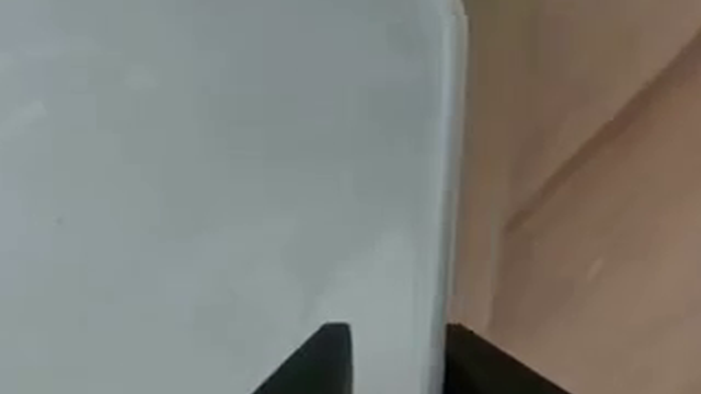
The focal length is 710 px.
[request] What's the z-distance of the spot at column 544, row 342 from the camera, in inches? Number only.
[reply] 10.3
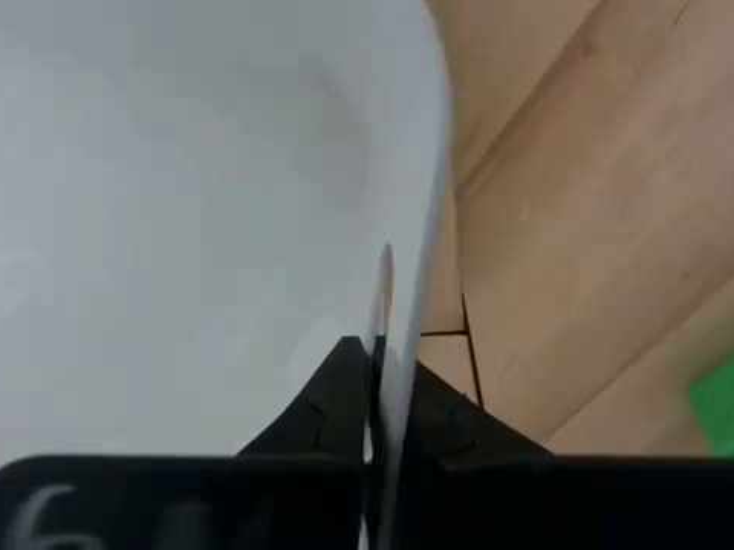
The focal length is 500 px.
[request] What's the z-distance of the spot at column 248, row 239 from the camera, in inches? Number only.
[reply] 6.2
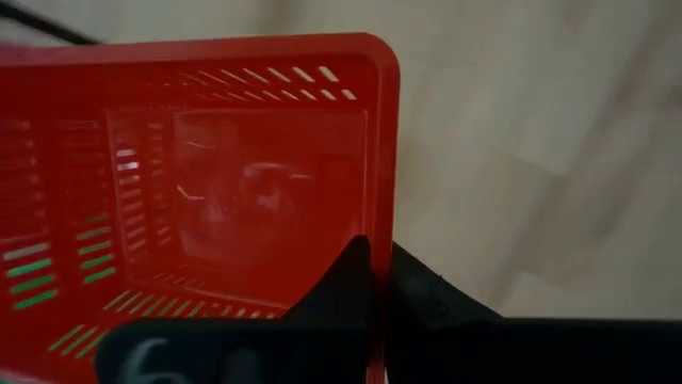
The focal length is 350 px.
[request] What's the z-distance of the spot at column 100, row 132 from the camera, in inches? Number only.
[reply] 8.0
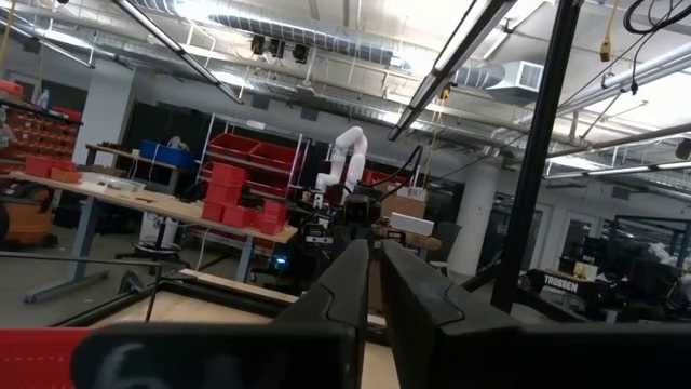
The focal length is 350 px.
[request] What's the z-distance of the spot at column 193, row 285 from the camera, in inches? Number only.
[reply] 31.0
